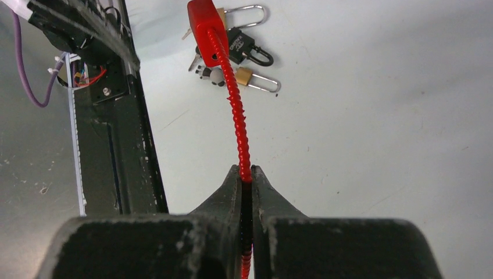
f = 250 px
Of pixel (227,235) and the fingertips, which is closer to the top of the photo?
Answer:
the fingertips
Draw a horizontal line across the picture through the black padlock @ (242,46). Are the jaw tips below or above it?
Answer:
below
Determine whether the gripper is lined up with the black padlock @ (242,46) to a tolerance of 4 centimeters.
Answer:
no
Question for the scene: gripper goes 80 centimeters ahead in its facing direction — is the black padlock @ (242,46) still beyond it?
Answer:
no
